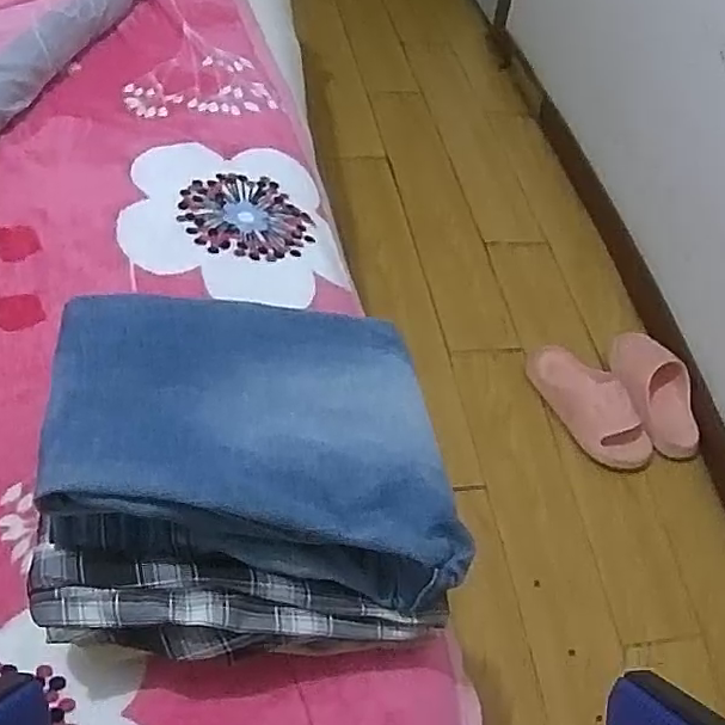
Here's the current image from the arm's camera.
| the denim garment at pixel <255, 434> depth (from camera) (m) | 0.524 |
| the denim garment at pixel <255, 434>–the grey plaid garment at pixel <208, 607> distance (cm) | 10.5 |
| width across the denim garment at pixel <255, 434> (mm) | 241 |
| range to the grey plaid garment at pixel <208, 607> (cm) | 49.2 |
